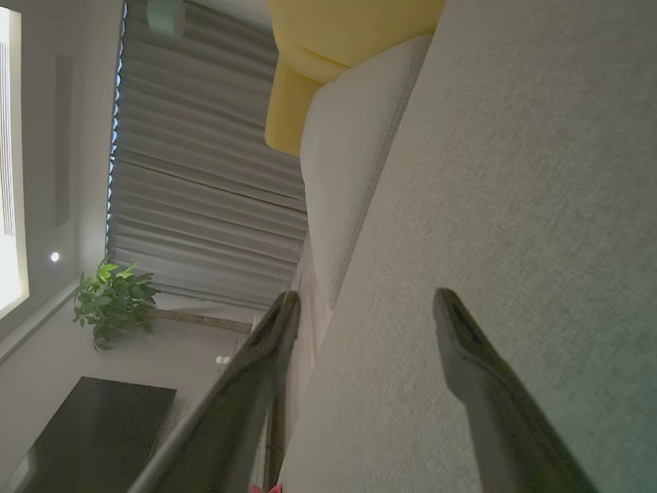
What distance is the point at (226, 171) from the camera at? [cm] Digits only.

373.6

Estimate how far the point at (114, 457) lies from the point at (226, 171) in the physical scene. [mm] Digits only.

2681

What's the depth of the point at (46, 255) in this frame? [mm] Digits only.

3397

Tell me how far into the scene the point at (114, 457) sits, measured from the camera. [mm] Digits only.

2222

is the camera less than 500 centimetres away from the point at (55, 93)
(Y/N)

Y.

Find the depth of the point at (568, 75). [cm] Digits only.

14.8

